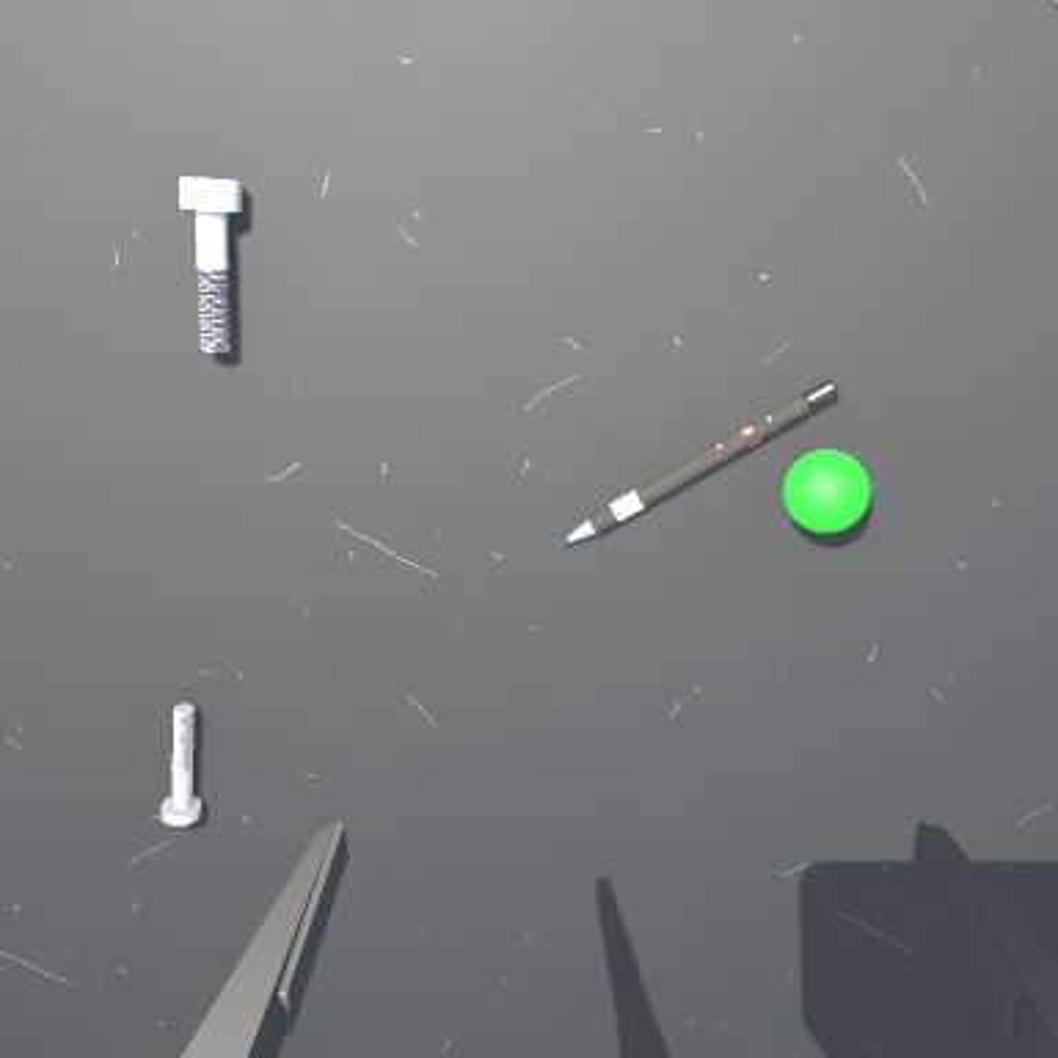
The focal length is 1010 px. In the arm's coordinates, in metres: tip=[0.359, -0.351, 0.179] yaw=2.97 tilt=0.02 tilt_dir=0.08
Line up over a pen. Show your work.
Pen: at (706, 458)
Where the gripper would land: (602, 476)
Offset right in the picture ≈ 0.036 m
Offset up in the picture ≈ 0.008 m
Picture right, in the arm's axes = (cos(yaw), sin(yaw)) = (cos(2.97), sin(2.97)) = (-0.985, 0.171)
Picture up, in the arm's axes = (-sin(yaw), cos(yaw)) = (-0.171, -0.985)
Move = offset right × picture right + offset up × picture up = 0.036 × (-0.985, 0.171) + 0.008 × (-0.171, -0.985) = (-0.037, -0.002) m
Goal = tip + move = (0.359, -0.351) + (-0.037, -0.002) = (0.322, -0.353) m
Distance to move = √((-0.037)² + (-0.002)²) = 0.037 m
Already lined up (within 0.02 m)? 0.037 ≥ 0.02, so no
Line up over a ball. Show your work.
Ball: at (827, 491)
Where the gripper would land: (602, 476)
Offset right in the picture ≈ 0.075 m
Offset up in the picture ≈ 0.003 m
Picture right, in the arm's axes = (cos(yaw), sin(yaw)) = (cos(2.97), sin(2.97)) = (-0.985, 0.171)
Picture up, in the arm's axes = (-sin(yaw), cos(yaw)) = (-0.171, -0.985)
Move = offset right × picture right + offset up × picture up = 0.075 × (-0.985, 0.171) + 0.003 × (-0.171, -0.985) = (-0.074, 0.010) m
Goal = tip + move = (0.359, -0.351) + (-0.074, 0.010) = (0.285, -0.341) m
Distance to move = √((-0.074)² + 0.010²) = 0.075 m
Already lined up (within 0.02 m)? 0.075 ≥ 0.02, so no
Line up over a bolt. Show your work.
Bolt: at (213, 252)
Where the gripper would land: (602, 476)
Offset right in the picture ≈ -0.128 m
Offset up in the picture ≈ 0.081 m
Picture right, in the arm's axes = (cos(yaw), sin(yaw)) = (cos(2.97), sin(2.97)) = (-0.985, 0.171)
Picture up, in the arm's axes = (-sin(yaw), cos(yaw)) = (-0.171, -0.985)
Move = offset right × picture right + offset up × picture up = -0.128 × (-0.985, 0.171) + 0.081 × (-0.171, -0.985) = (0.112, -0.102) m
Goal = tip + move = (0.359, -0.351) + (0.112, -0.102) = (0.471, -0.453) m
Distance to move = √(0.112² + (-0.102)²) = 0.151 m
Already lined up (within 0.02 m)? 0.151 ≥ 0.02, so no
